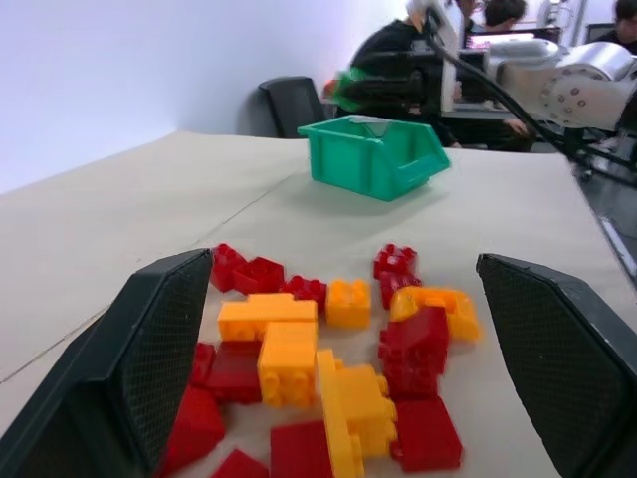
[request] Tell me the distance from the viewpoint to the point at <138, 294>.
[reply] 2.8 inches.
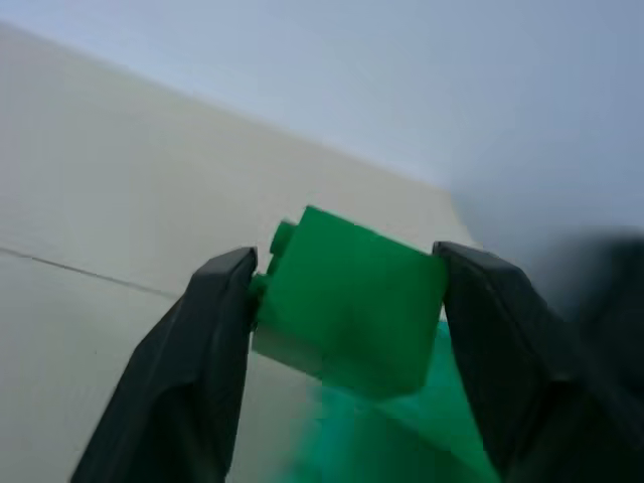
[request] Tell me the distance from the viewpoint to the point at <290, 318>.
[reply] 3.4 inches.
